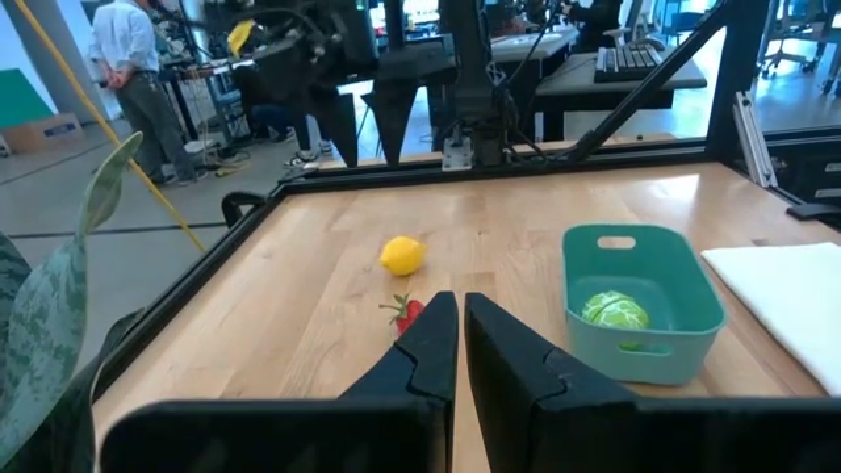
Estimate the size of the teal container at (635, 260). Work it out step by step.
Physical size ≈ 12.9 cm
Edges: (567, 304), (722, 304)
Size in the image = 722 - 567 = 155 px
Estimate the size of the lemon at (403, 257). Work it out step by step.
Physical size ≈ 4.6 cm
Edges: (383, 248), (421, 265)
Size in the image = √((421 - 383)² + (265 - 248)²) = 42 px
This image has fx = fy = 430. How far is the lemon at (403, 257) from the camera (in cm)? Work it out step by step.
Depth = focal length · physical size / size in the image = 430 · 4.6 / 42 = 47.1 cm
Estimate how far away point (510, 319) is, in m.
0.088
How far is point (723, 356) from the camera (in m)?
0.322
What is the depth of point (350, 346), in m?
0.385
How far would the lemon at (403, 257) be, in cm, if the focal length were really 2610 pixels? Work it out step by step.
Depth = focal length · physical size / size in the image = 2610 · 4.6 / 42 = 285.9 cm
